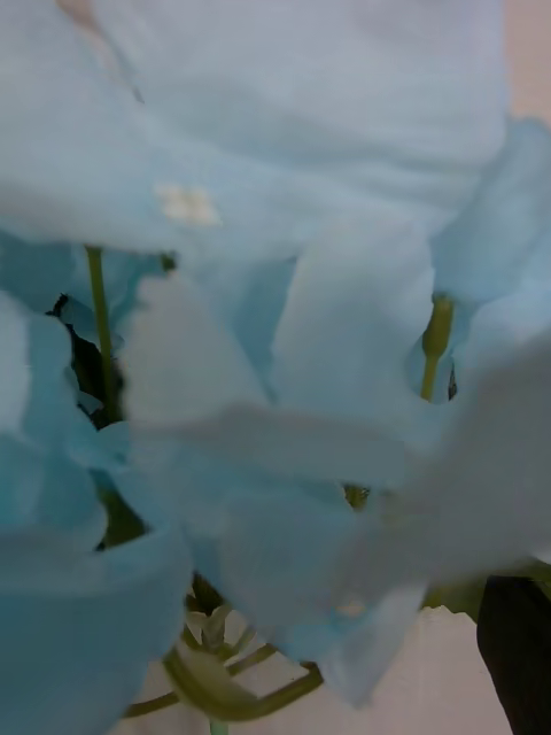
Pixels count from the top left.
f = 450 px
Say the depth of point (501, 718). [mm] Number only.
125

what depth is point (310, 713) at
[mm] Number only.
124

camera to point (164, 694) distance pls
[mm] Number only.
123

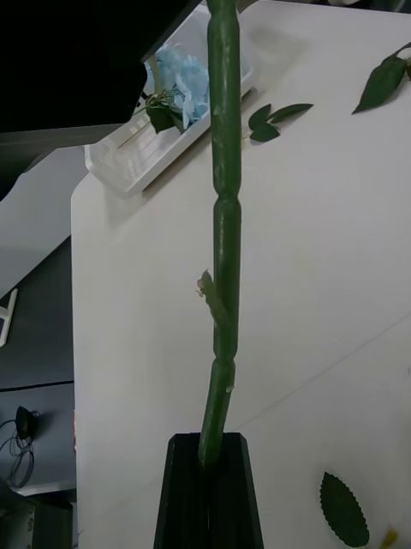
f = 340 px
Say the depth of point (276, 317). [mm] Number only.
368

what depth is point (310, 87) at
[mm] Number only.
532

camera to point (154, 143) distance pls
[mm] Number only.
776

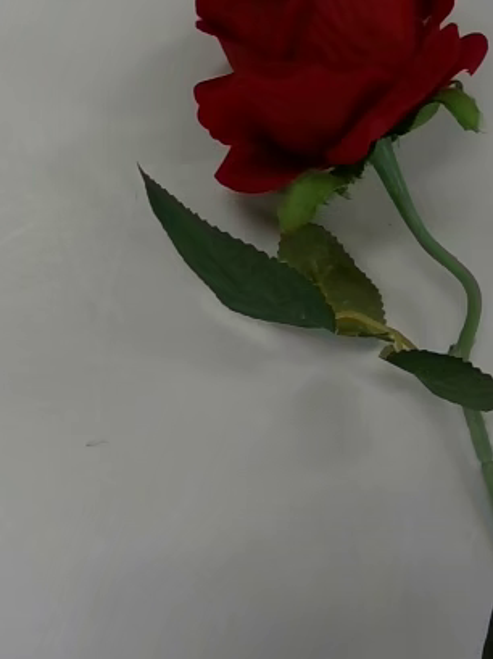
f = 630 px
Say the depth of point (91, 33). [mm] Number only.
204

what depth is point (485, 453) at
[mm] Number only.
231

camera to point (158, 595) distance pls
[mm] Number only.
222

